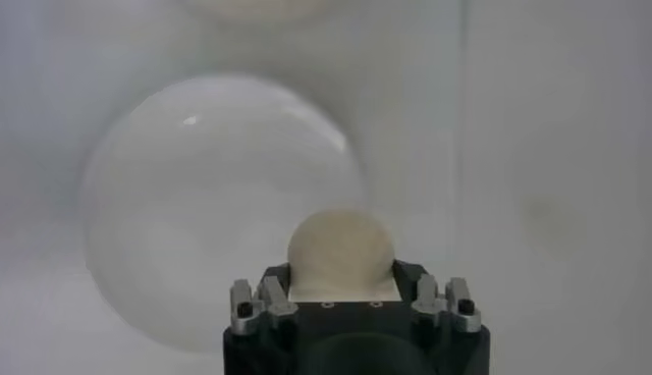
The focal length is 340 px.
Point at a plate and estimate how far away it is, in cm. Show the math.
Pixel: (205, 195)
Endpoints: (106, 298), (304, 101)
Size in the image = √((304 - 106)² + (298 - 101)²) = 279 px
Real size ≈ 30.9 cm
Distance = focal length × real size / size in the image = 340 × 30.9 / 279 = 37.7 cm
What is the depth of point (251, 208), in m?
0.406
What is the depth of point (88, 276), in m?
0.351
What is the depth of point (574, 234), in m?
0.564
